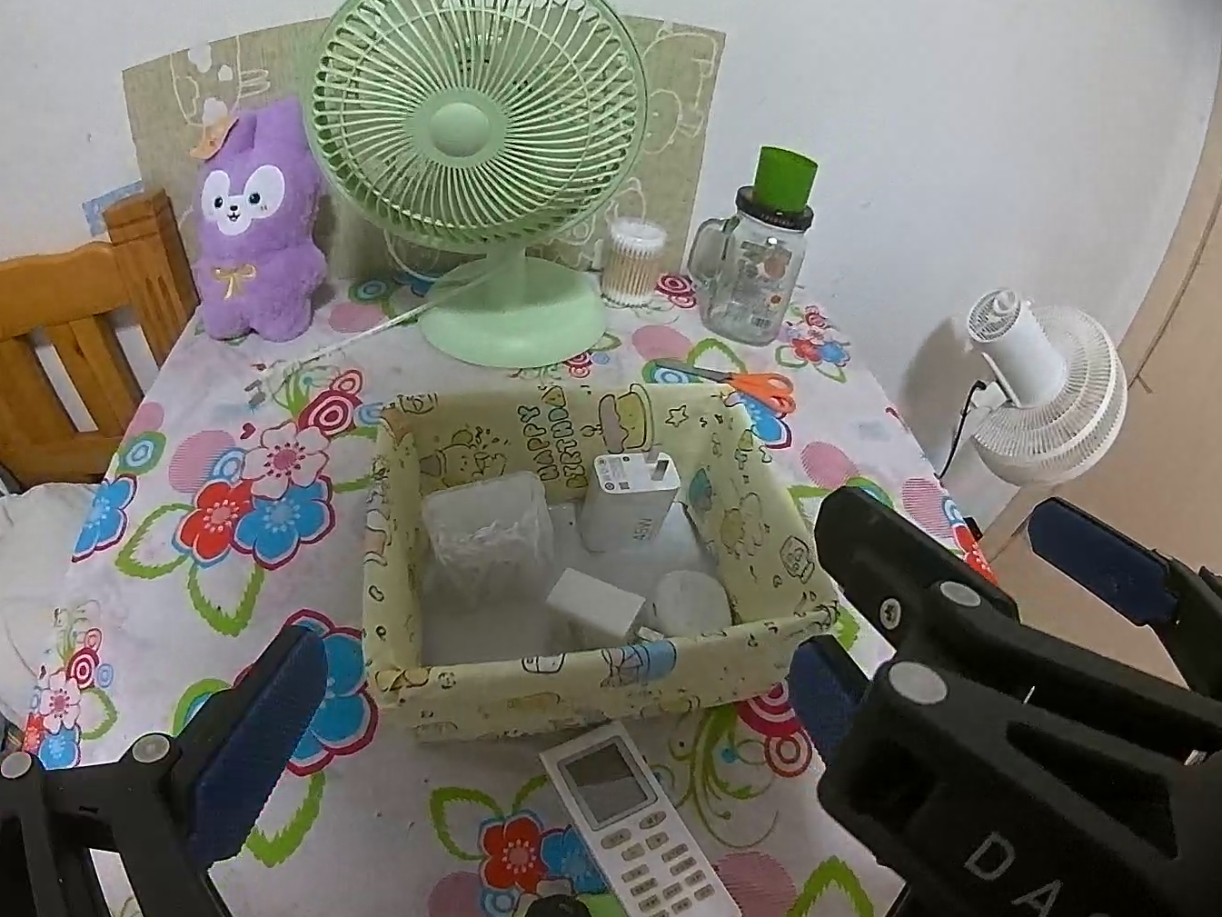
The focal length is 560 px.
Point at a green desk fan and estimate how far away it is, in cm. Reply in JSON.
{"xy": [480, 95], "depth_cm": 25.8}
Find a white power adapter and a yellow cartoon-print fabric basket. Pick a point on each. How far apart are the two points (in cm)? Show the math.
White power adapter: at (630, 493), depth ~ 29.6 cm
Yellow cartoon-print fabric basket: at (449, 440), depth ~ 30.1 cm
Offset across the image ~ 10.2 cm
Depth offset = 30.1 - 29.6 = 0.5 cm
Distance = sqrt(offset across the image**2 + depth offset**2) = sqrt(10.2**2 + 0.5**2) = 10.2 cm
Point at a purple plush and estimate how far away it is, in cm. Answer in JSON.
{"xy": [257, 268], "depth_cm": 42.1}
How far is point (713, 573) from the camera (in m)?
0.331
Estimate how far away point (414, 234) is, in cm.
36.0
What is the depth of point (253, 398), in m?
0.415
